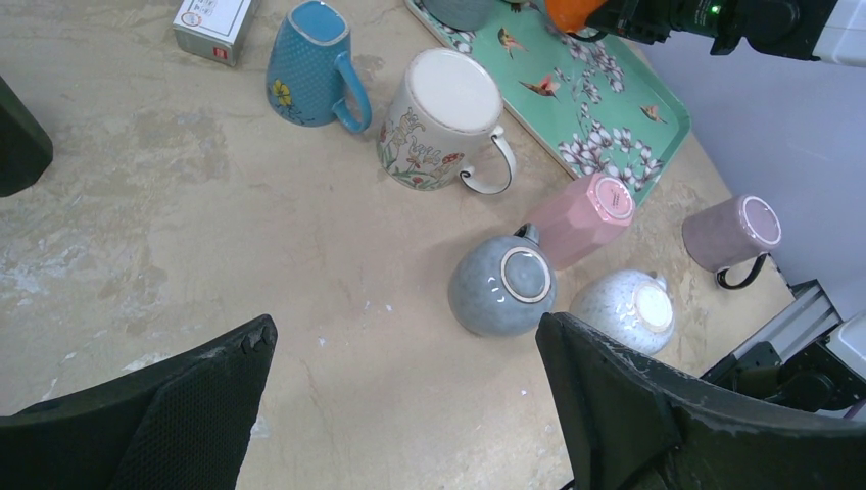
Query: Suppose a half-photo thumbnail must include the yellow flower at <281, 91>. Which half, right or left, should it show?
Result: left
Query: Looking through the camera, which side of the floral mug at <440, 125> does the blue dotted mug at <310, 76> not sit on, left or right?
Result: right
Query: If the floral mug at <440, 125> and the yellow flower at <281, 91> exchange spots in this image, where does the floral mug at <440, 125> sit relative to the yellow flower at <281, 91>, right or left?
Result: left
